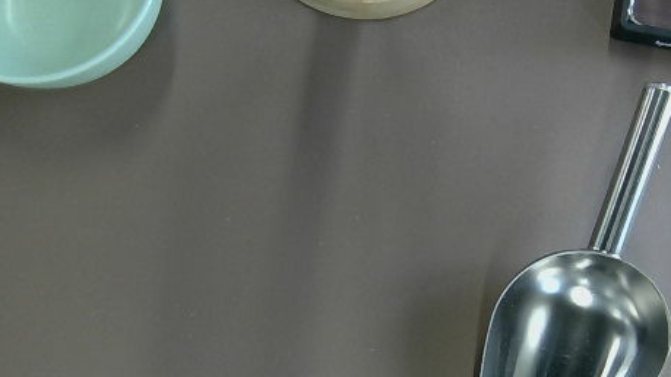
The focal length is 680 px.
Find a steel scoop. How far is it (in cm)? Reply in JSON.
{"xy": [578, 336], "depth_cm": 37.6}
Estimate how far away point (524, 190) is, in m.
0.404
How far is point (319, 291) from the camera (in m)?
0.395
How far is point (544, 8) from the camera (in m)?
0.411
